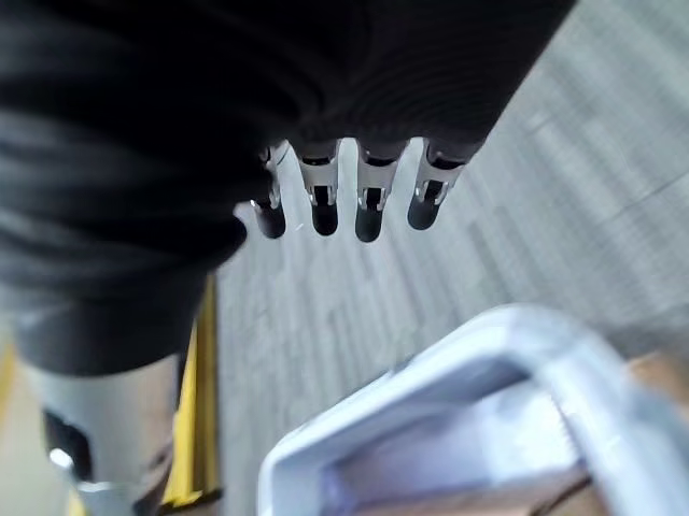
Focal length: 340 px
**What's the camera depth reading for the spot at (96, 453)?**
about 7.7 centimeters

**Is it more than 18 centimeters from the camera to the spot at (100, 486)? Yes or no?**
no

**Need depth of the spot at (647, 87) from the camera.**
about 58.2 centimeters

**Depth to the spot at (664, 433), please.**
about 15.1 centimeters

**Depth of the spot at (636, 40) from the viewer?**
about 59.3 centimeters

